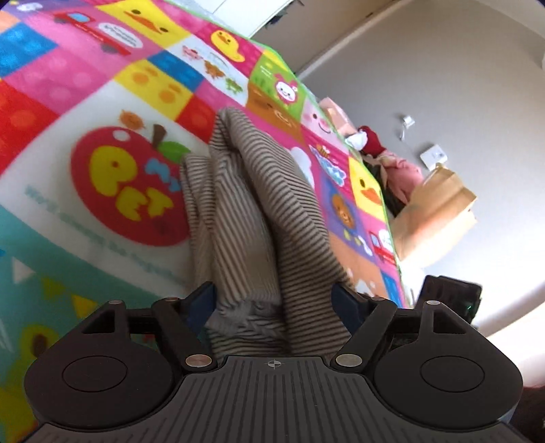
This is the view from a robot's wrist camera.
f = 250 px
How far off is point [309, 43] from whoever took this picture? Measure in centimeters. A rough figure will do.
224
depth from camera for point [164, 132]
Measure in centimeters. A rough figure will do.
24
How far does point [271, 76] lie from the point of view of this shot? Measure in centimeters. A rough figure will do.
66
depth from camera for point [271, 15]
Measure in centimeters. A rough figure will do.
154
